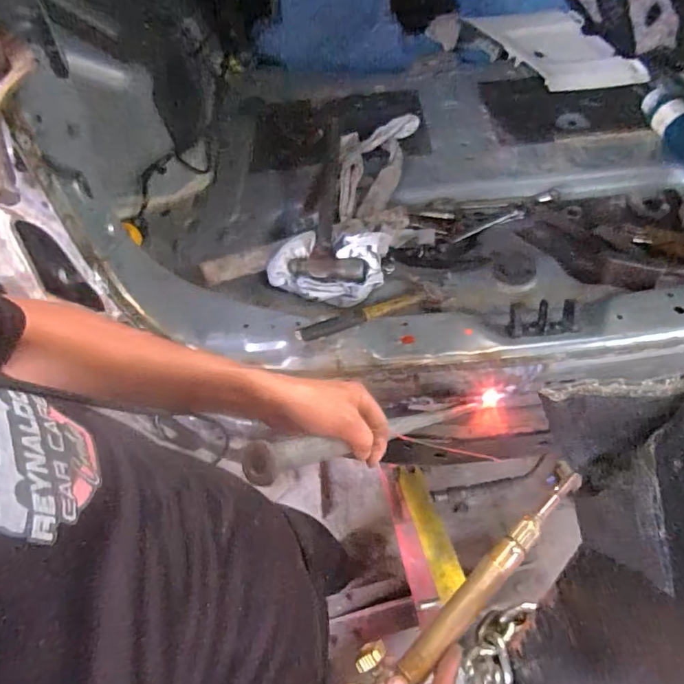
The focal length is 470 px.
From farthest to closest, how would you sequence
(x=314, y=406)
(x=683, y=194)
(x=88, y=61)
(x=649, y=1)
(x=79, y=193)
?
(x=649, y=1), (x=683, y=194), (x=88, y=61), (x=79, y=193), (x=314, y=406)

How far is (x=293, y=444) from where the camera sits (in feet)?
1.325

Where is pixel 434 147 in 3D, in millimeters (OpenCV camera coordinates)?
(204, -417, 1029)

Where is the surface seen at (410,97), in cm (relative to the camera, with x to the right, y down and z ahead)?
(17.1, -58.7, 116.5)

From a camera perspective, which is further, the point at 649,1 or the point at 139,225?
the point at 649,1

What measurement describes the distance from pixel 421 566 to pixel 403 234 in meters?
0.772

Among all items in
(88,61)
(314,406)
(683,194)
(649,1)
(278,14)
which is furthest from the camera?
(278,14)

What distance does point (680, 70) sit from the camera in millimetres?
1058

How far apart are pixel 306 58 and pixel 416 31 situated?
324 millimetres

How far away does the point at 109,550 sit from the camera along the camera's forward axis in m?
0.219

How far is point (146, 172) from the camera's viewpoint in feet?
3.052

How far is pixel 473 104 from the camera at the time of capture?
1138mm

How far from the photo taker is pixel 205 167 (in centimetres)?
100.1

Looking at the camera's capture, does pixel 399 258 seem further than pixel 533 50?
No

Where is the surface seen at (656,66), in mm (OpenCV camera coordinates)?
(742, -642, 1090)

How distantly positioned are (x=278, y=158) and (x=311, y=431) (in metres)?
0.831

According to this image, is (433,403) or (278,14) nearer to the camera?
(433,403)

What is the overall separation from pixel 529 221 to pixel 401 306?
1.316 ft

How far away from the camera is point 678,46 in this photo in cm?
106.7

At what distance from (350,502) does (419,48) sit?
1313 millimetres

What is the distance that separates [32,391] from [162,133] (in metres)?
0.781

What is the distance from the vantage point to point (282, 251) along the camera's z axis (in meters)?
0.796

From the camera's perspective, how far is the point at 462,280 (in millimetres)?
773
